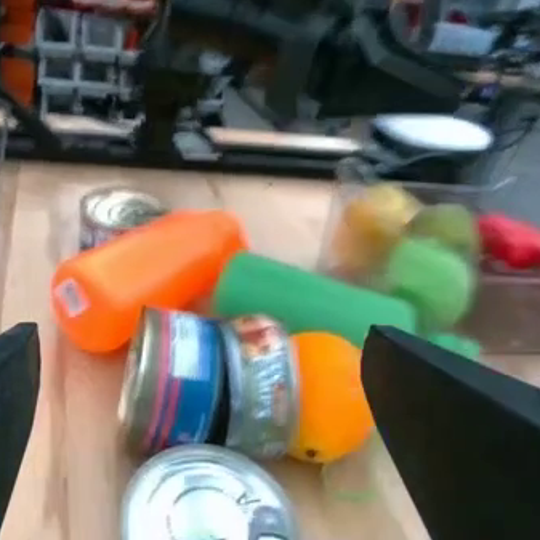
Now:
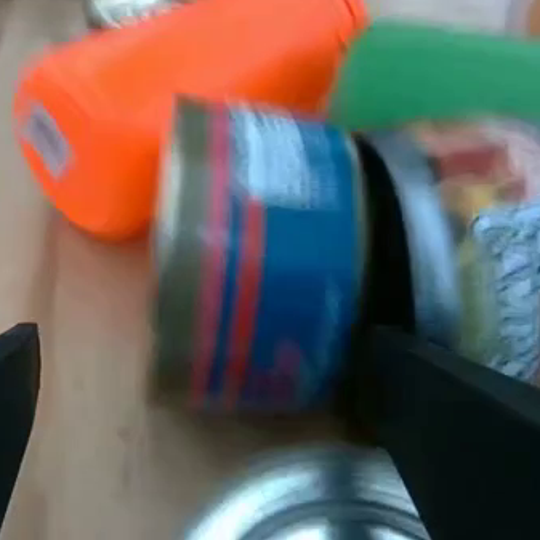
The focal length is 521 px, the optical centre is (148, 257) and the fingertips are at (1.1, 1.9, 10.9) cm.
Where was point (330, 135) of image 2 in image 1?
[207, 324]
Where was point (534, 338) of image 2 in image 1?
[269, 401]
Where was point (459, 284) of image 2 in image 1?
[244, 382]
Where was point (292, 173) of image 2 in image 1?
[191, 342]
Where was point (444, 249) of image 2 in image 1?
[240, 370]
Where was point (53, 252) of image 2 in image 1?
[62, 358]
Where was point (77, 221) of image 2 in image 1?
[82, 345]
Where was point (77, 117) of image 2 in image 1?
[92, 292]
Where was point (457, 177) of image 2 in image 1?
[247, 342]
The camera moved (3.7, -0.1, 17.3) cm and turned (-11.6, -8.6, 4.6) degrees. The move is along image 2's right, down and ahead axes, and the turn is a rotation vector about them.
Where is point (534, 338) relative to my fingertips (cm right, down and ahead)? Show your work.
Same point in image 1: (269, 401)
Lens distortion: small
With the camera's turn undone = (269, 401) rotated by (11.6, 8.6, -4.6) degrees = (357, 283)
Parallax in x = 357 - 534 = -177 px
Pixels from centre = 357 - 148 = 209 px
Depth = (focal length · move right - pixels from centre · move ahead) / parallax = (521 · 3.7 - 209 · 17.3) / (-177) = (1927.7 - 3615.7) / (-177) = -1688 / (-177) = 9.5 cm
Right of the camera = (x - centre x) · depth / focal length = (534 - 148) · 9.5 / 521 = 7.0 cm
Down from the camera = (y - centre y) · depth / focal length = (338 - 257) · 9.5 / 521 = 1.5 cm
From the fingertips = (right, down, depth) - fingertips = (7.0, 1.5, 9.5) - (1.1, 1.9, 10.9) = (5.9, -0.4, -1.4) cm
Between the fingers? no
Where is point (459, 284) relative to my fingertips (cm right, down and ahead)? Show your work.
Same point in image 1: (244, 382)
Lens distortion: small
With the camera's turn undone = (244, 382) rotated by (11.6, 8.6, -4.6) degrees = (330, 266)
Parallax in x = 330 - 459 = -129 px
Pixels from centre = 330 - 148 = 182 px
Depth = (focal length · move right - pixels from centre · move ahead) / parallax = (521 · 3.7 - 182 · 17.3) / (-129) = (1927.7 - 3148.6) / (-129) = -1220.9 / (-129) = 9.5 cm
Right of the camera = (x - centre x) · depth / focal length = (459 - 148) · 9.5 / 521 = 5.7 cm
Down from the camera = (y - centre y) · depth / focal length = (284 - 257) · 9.5 / 521 = 0.5 cm
From the fingertips = (right, down, depth) - fingertips = (5.7, 0.5, 9.5) - (1.1, 1.9, 10.9) = (4.6, -1.4, -1.4) cm
Between the fingers? maybe
